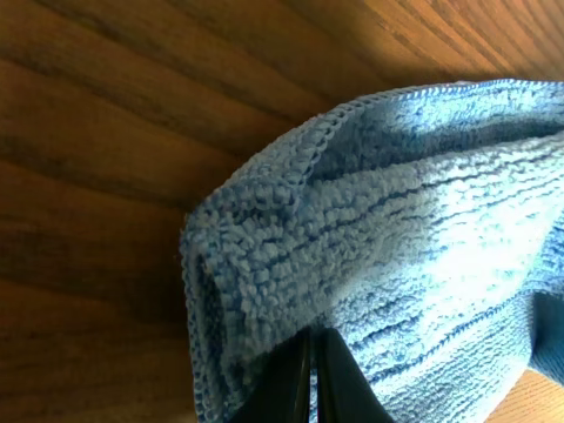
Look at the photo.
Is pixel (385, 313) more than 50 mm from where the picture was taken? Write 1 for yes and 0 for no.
1
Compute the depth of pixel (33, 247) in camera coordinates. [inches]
Approx. 2.6 in
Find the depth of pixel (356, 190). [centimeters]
Approx. 8.6 cm
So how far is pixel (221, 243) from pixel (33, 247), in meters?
Approx. 0.030 m
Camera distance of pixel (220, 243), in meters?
Approx. 0.070 m
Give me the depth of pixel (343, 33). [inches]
Approx. 3.6 in
